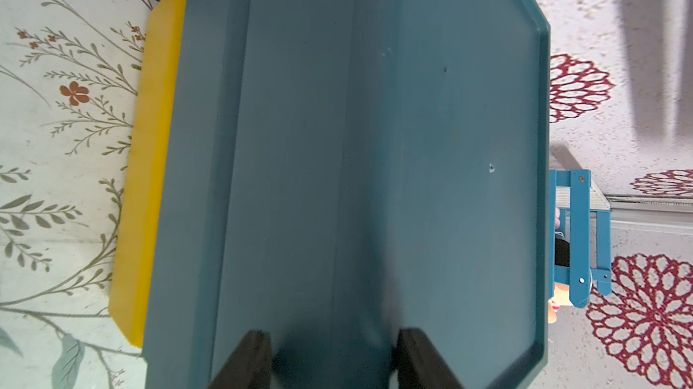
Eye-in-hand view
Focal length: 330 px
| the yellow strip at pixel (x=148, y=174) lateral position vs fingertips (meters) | left 0.11 |
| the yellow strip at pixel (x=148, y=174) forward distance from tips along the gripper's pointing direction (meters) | 0.10 |
